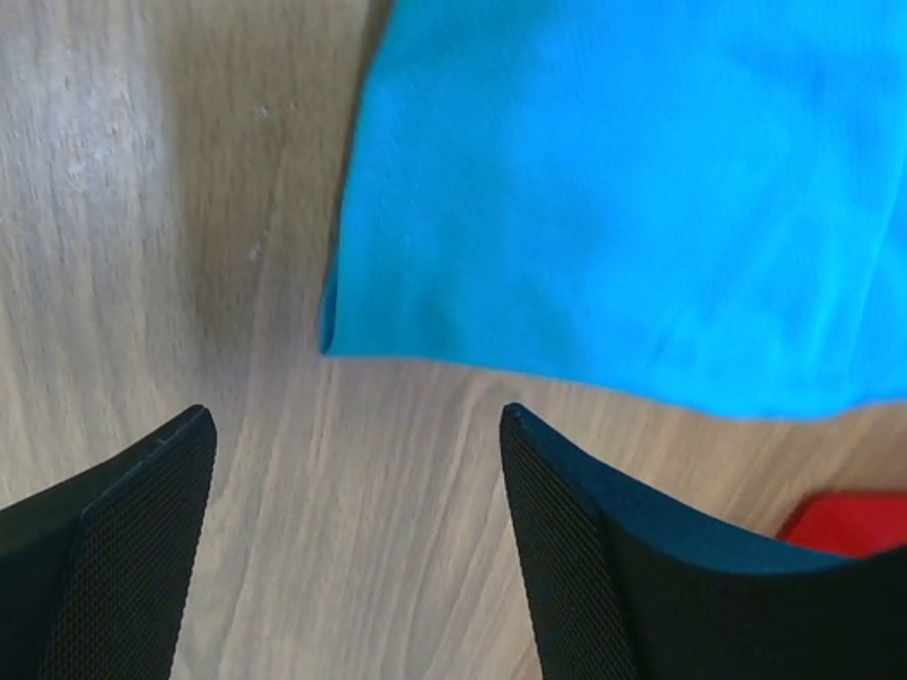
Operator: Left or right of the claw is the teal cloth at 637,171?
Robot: right
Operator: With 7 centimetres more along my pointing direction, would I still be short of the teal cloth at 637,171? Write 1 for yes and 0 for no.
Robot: 0
